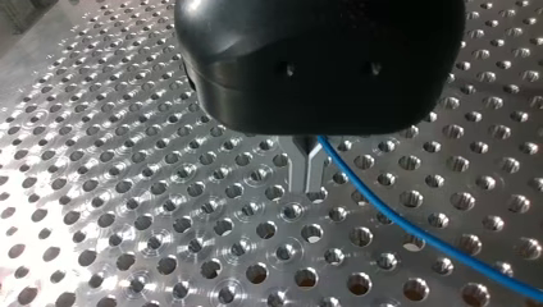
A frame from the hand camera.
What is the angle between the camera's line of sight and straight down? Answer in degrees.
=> 42
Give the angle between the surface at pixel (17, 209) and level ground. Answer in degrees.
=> 0
